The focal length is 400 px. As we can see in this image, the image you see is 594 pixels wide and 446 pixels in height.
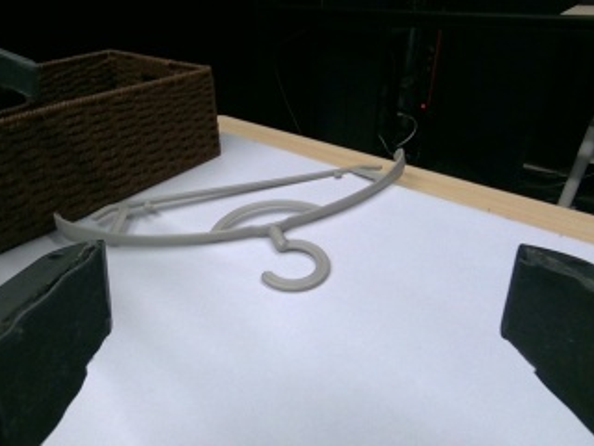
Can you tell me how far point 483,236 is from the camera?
1.322 ft

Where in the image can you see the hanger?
[244,223]

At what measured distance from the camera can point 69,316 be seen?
6.3 centimetres

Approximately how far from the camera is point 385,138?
1.754 meters

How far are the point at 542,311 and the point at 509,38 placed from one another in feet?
5.041

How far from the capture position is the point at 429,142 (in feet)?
5.775

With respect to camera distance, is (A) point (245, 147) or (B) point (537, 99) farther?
(B) point (537, 99)

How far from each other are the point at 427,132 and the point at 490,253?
60.68 inches

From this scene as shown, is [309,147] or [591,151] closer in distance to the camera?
[309,147]

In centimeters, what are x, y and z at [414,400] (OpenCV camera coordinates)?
(7.4, 11.1, 25.9)

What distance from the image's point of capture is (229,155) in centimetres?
57.6

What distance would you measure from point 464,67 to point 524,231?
128.7cm

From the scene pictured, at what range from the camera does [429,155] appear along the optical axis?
1.790 meters

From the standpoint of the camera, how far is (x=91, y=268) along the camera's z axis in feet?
0.225

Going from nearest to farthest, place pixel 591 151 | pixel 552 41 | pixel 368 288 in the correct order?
pixel 368 288 < pixel 552 41 < pixel 591 151

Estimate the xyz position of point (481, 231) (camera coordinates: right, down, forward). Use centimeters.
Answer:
(18.0, 0.8, 41.1)

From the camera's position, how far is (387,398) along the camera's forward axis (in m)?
0.261

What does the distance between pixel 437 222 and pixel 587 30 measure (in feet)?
2.523
